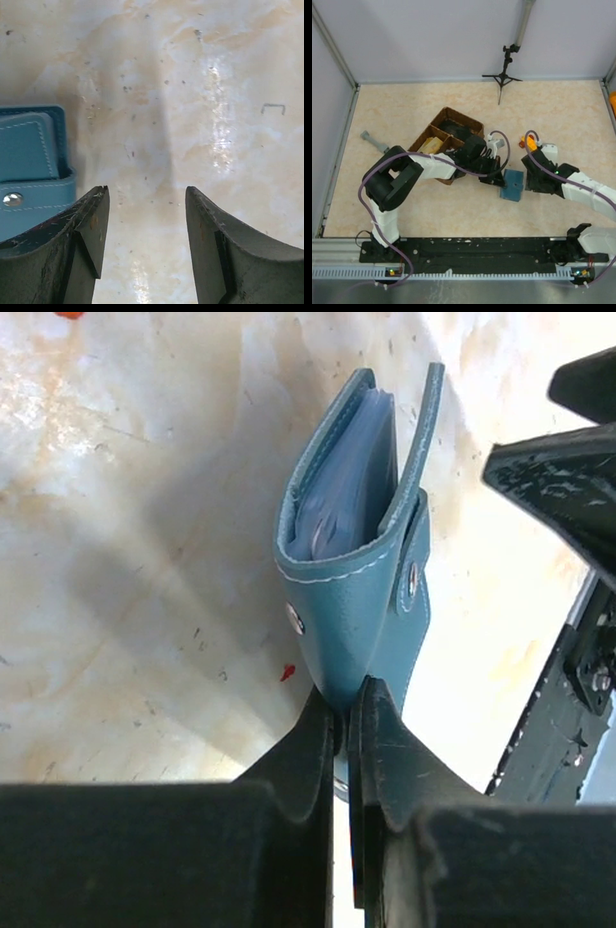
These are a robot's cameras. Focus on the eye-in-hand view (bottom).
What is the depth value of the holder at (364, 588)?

10.9 cm

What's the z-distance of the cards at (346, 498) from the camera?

11.9 cm

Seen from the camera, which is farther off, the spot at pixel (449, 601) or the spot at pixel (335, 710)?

the spot at pixel (449, 601)

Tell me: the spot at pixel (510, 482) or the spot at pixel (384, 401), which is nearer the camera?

the spot at pixel (384, 401)

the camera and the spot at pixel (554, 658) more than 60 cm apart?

no

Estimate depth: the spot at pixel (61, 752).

13.2 cm

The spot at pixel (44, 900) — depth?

3.1 cm

